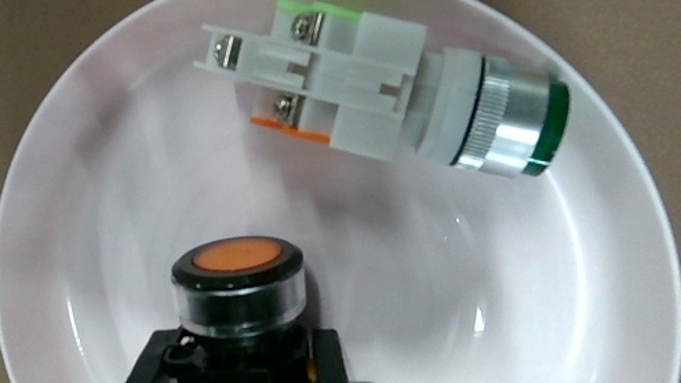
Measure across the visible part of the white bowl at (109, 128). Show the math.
Physical span ≈ 17.2 cm
Edge pixels: (8, 169), (677, 253)
Apparent span = √((677 - 8)² + (253 - 169)²) = 674 px
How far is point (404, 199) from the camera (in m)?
0.150
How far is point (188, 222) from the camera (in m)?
0.163
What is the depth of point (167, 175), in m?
0.162
